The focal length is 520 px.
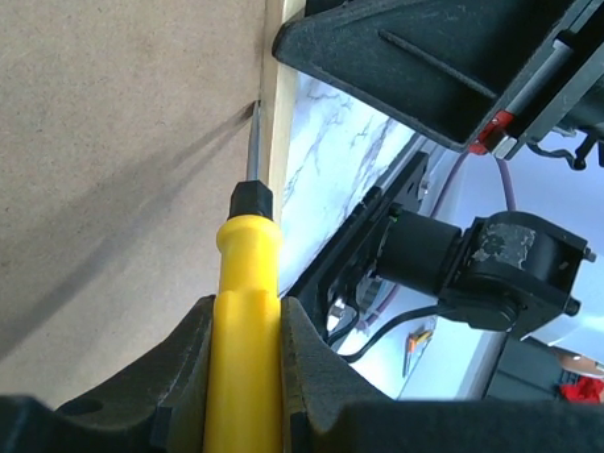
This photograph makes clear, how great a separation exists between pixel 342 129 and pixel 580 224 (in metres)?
0.492

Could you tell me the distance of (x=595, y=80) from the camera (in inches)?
7.87

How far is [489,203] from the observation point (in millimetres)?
724

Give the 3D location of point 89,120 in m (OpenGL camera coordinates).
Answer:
(-0.054, 0.027, -0.128)

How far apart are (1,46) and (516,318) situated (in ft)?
1.184

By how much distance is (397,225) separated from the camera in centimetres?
42.7

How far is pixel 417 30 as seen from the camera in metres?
0.185

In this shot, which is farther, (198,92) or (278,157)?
(278,157)

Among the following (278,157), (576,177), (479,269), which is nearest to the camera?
(278,157)

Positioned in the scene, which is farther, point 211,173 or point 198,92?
point 211,173

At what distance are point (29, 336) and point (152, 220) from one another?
51 mm

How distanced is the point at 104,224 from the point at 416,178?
0.375 metres

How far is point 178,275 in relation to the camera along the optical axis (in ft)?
0.642

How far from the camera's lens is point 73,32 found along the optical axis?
0.374ft

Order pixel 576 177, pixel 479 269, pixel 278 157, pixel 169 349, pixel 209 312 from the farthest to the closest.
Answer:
pixel 576 177, pixel 479 269, pixel 278 157, pixel 209 312, pixel 169 349

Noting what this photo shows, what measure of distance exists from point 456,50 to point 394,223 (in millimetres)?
248

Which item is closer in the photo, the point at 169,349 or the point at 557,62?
the point at 169,349

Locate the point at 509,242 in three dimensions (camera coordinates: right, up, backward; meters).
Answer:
(0.150, -0.012, -0.382)

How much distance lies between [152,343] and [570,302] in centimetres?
29.0

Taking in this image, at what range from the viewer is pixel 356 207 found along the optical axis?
403 millimetres

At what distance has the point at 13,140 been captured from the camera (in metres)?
0.111

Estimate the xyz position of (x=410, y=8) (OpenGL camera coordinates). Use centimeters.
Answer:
(3.7, 7.5, -18.0)

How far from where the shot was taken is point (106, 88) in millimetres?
129
